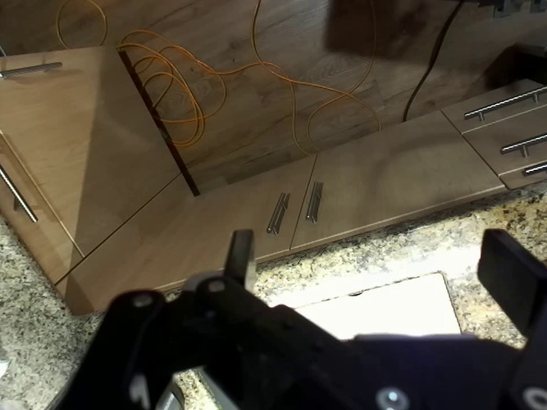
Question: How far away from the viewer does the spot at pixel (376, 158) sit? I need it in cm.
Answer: 109.7 cm

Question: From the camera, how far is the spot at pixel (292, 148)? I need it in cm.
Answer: 151.6 cm

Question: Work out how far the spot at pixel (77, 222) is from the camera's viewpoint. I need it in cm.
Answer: 101.4 cm

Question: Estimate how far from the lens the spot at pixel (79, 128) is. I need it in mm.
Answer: 1124 mm

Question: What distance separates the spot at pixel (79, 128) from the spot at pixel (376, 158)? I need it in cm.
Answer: 78.8 cm

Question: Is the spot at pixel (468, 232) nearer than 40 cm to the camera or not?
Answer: No

